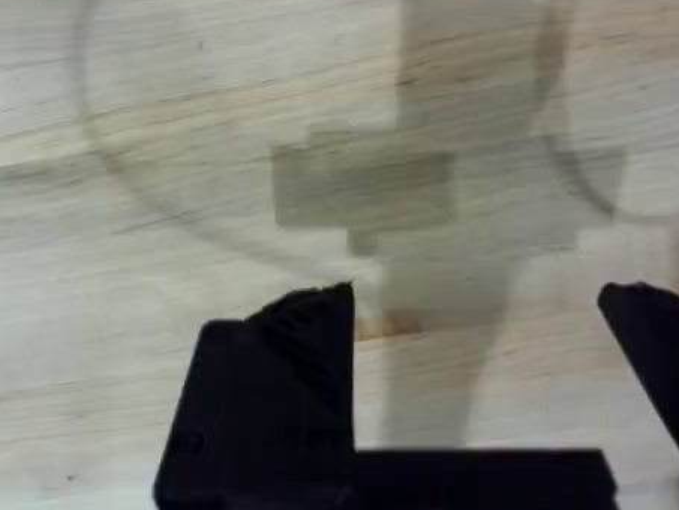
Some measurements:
| the point at [50, 446] or the point at [270, 243] in front | the point at [270, 243] |
| measured depth of the point at [594, 303] | 0.323 meters |
| distance camera to the point at [215, 41] | 0.269 meters |
| the point at [453, 110] depth from viewpoint | 0.280 meters |
| the point at [161, 183] depth value | 0.298 meters |
| lens-to-point at [588, 21] distance | 0.263 meters |
